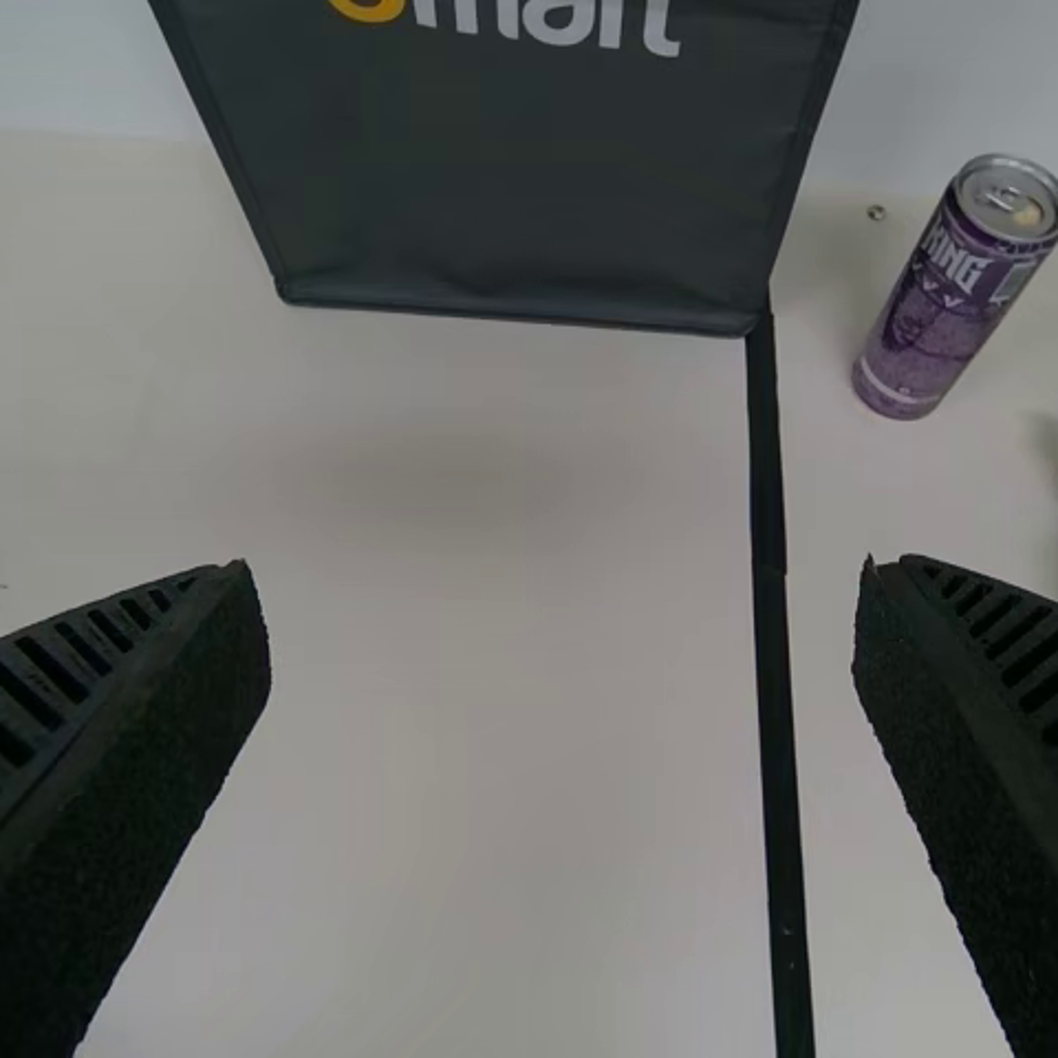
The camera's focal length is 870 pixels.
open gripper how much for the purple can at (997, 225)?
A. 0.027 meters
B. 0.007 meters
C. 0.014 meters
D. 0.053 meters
D. 0.053 meters

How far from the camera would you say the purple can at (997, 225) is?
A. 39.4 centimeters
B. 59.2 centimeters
A. 39.4 centimeters

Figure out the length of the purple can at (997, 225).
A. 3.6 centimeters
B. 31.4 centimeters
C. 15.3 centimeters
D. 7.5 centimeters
C. 15.3 centimeters

